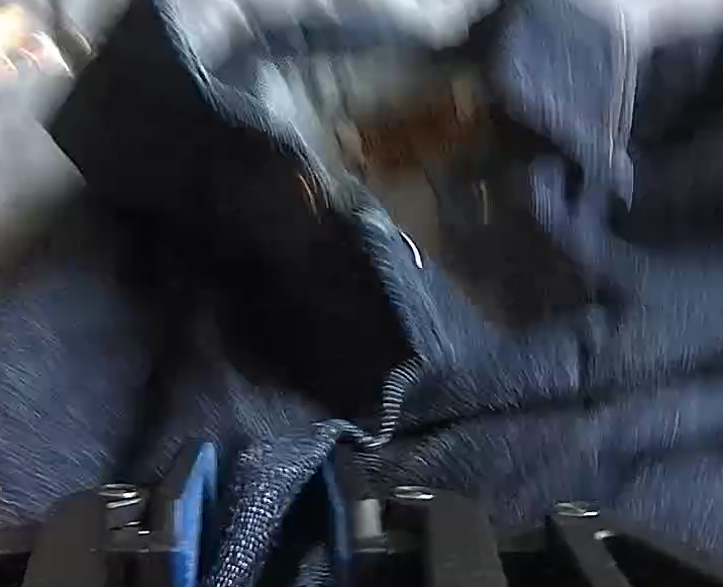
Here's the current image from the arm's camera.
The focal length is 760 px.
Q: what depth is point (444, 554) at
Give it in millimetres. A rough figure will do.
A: 88
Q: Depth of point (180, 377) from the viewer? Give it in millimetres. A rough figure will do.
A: 165
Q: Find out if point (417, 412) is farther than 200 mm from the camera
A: nope
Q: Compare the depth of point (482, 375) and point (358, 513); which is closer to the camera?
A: point (358, 513)
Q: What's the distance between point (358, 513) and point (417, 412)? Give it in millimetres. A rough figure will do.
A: 51
